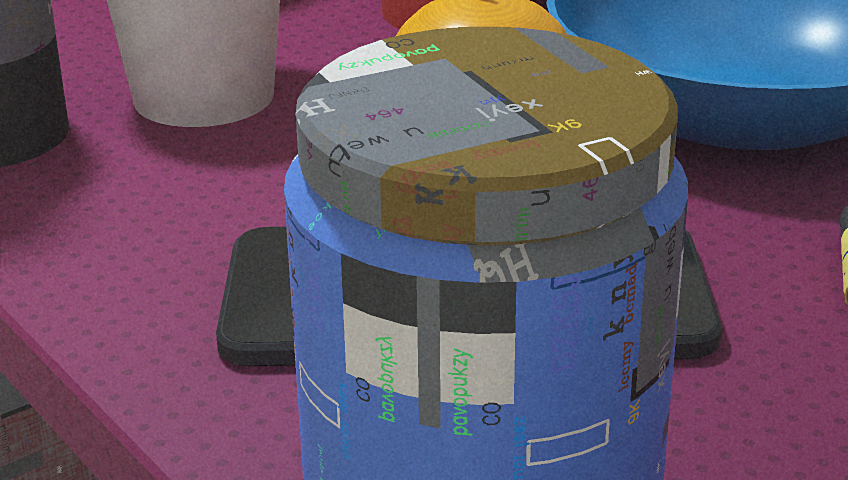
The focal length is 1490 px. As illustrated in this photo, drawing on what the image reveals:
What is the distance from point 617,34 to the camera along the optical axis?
614mm

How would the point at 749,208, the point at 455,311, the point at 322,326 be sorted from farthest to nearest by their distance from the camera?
the point at 749,208 → the point at 322,326 → the point at 455,311

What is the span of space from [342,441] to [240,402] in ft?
0.346

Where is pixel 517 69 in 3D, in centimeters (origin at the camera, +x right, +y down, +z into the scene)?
(2.1, -3.7, 32.7)

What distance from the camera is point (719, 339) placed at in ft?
1.448

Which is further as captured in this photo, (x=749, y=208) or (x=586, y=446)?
(x=749, y=208)

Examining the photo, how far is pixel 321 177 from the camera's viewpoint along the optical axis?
11.87 inches

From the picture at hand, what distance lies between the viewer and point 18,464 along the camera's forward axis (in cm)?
147.6

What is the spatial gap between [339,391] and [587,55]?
0.093 metres

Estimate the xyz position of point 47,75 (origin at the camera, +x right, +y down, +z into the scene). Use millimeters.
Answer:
(-140, -61, 555)

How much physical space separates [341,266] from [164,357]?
15.9cm

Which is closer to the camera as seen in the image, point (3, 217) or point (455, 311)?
point (455, 311)

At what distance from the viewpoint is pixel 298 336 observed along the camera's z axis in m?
0.330

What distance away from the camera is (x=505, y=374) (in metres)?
0.299

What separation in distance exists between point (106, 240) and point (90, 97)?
0.121 metres

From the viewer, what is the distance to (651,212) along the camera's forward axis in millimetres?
304

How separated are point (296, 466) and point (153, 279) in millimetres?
111

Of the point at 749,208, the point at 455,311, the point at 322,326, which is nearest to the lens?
the point at 455,311

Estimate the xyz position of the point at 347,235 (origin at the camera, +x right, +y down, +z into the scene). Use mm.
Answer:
(-15, -1, 299)

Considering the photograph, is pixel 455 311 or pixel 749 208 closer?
pixel 455 311

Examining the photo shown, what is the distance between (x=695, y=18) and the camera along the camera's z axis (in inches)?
24.83

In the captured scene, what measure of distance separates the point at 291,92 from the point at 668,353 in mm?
314

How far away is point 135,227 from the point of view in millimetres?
513
